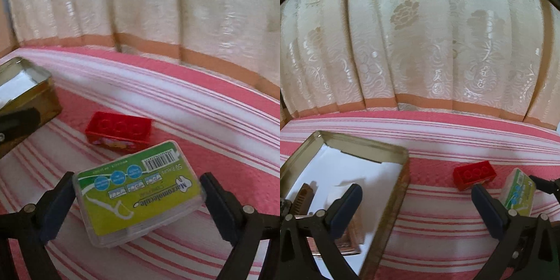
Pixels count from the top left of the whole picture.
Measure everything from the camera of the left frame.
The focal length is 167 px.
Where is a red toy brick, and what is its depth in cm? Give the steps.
Pixel: (120, 130)
Edges: (86, 127), (150, 136)
Size in the image = √((150 - 86)² + (136 - 127)²) = 65 px
Physical size ≈ 6.2 cm
Depth = focal length × physical size / size in the image = 167 × 6.2 / 65 = 15.9 cm
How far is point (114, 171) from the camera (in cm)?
10.2
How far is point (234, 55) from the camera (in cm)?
24.5
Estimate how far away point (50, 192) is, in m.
0.082
